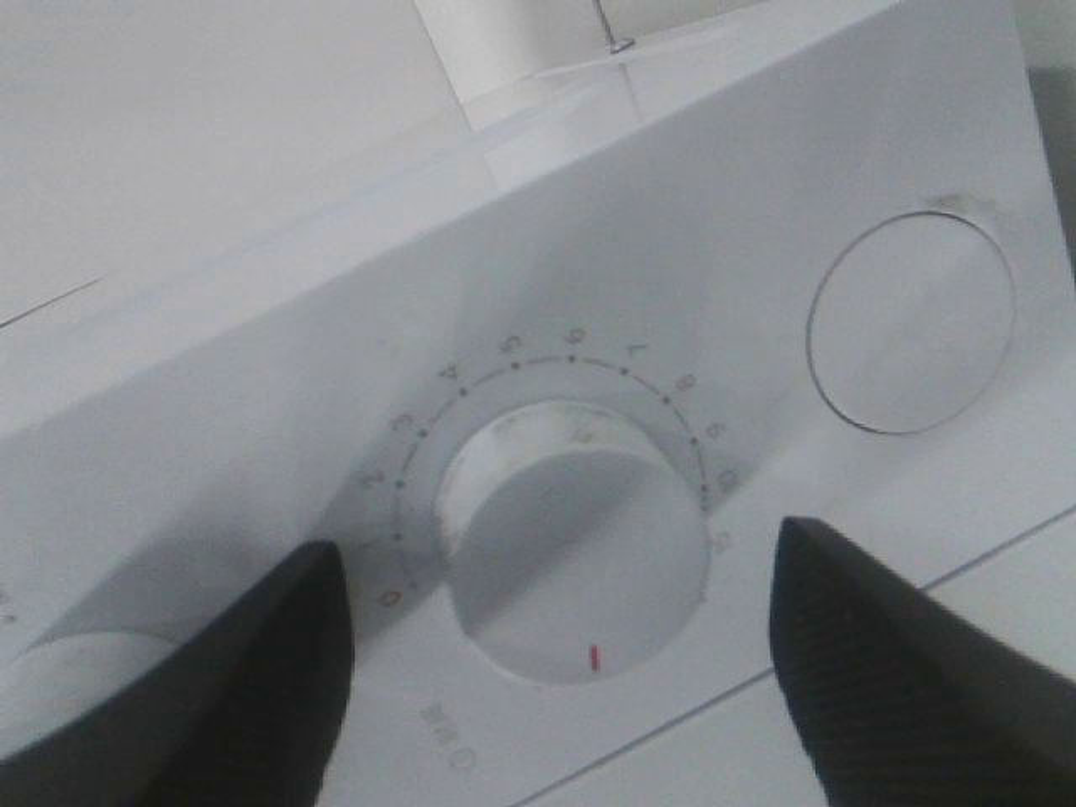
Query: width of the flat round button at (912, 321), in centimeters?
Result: 3.5 centimeters.
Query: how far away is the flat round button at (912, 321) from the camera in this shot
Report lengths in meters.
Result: 0.131 meters.
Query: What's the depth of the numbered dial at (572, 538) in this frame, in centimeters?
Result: 11.3 centimeters.
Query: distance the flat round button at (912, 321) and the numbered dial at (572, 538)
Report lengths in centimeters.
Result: 6.4 centimeters.
